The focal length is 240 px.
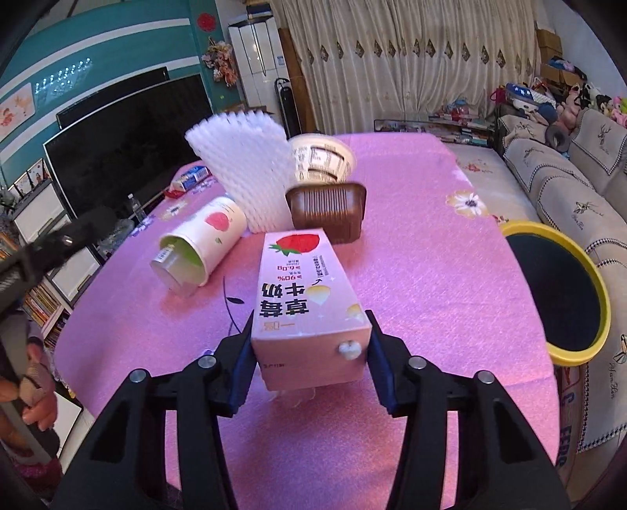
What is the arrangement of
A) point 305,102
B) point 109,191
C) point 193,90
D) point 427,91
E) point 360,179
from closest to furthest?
1. point 360,179
2. point 109,191
3. point 193,90
4. point 427,91
5. point 305,102

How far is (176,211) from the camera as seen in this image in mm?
399

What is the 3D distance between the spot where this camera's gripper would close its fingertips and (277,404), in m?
0.064

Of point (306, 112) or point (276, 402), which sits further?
point (306, 112)

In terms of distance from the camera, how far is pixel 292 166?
0.210 meters

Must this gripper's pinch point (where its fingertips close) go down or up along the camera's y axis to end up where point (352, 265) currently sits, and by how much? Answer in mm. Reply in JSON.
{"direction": "up", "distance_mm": 29}

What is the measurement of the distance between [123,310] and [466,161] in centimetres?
213.9

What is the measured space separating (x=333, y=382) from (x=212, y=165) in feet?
0.651

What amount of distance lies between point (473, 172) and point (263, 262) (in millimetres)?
1836

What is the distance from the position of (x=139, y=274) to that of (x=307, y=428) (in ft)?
0.957

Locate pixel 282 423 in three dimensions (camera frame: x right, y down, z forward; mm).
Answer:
(-18, 105, 125)

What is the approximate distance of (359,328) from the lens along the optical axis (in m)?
0.092

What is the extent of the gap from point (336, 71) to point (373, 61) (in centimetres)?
45.4

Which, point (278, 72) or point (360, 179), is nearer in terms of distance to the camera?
point (360, 179)

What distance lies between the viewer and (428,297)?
0.174m

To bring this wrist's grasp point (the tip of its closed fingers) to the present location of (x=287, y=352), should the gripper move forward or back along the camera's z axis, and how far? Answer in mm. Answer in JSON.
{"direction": "back", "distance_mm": 36}

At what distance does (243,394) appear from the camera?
7.4 centimetres

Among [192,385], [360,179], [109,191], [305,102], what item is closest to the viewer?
[192,385]

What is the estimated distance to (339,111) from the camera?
2510 millimetres

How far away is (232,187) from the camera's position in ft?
0.738

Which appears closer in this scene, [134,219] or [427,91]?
[134,219]

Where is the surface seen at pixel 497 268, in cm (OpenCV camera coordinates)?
(17.2, 1.0, 17.5)

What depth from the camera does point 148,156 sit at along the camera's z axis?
1400mm

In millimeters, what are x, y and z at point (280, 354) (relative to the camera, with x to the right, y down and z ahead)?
(-12, 40, 93)

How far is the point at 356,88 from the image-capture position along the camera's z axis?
2.253 metres

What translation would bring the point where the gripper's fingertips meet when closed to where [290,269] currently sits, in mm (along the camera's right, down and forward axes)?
(-13, -29, 9)

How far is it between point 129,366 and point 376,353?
0.750ft
